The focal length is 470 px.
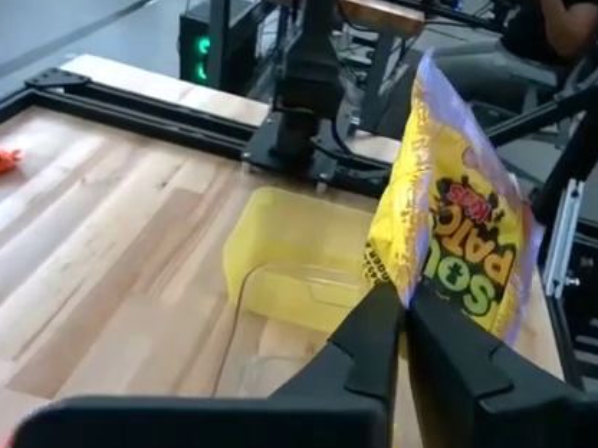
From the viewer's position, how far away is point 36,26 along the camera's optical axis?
300.7 cm

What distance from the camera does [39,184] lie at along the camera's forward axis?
57.6 cm

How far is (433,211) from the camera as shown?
121mm

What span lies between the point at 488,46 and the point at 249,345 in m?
1.89

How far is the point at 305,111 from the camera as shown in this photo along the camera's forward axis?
60.2 cm

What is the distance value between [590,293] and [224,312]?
537mm

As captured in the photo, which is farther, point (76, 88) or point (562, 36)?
point (562, 36)

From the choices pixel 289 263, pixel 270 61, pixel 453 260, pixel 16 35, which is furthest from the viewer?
pixel 16 35

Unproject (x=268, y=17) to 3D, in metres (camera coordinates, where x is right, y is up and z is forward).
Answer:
(-0.155, 1.087, 2.496)

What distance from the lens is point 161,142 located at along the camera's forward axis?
2.235 ft

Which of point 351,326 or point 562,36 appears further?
point 562,36

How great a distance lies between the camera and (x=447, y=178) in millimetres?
122

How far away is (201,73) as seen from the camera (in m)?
2.20

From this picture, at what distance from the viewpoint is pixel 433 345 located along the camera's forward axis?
0.248 feet

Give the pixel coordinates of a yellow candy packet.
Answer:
(453, 237)

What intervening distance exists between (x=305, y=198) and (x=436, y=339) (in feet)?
1.47

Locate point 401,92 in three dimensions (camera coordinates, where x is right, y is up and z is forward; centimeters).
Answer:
(47.5, 60.5, 210.0)

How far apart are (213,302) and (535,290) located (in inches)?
15.40
